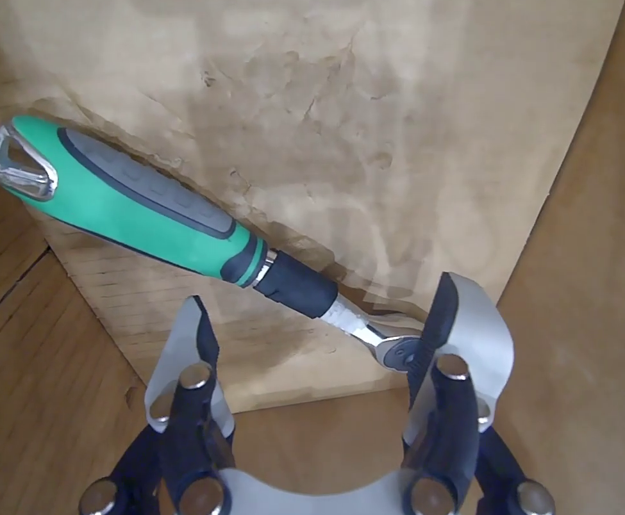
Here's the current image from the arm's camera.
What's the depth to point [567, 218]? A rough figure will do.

The camera sees point [567, 218] at a depth of 0.14 m.

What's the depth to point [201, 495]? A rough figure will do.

The camera sees point [201, 495] at a depth of 0.06 m.

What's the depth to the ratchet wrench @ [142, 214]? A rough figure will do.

The camera sees the ratchet wrench @ [142, 214] at a depth of 0.10 m.

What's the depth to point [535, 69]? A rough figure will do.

The camera sees point [535, 69] at a depth of 0.11 m.

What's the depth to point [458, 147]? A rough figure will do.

The camera sees point [458, 147] at a depth of 0.12 m.

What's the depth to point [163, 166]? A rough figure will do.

The camera sees point [163, 166] at a depth of 0.12 m.

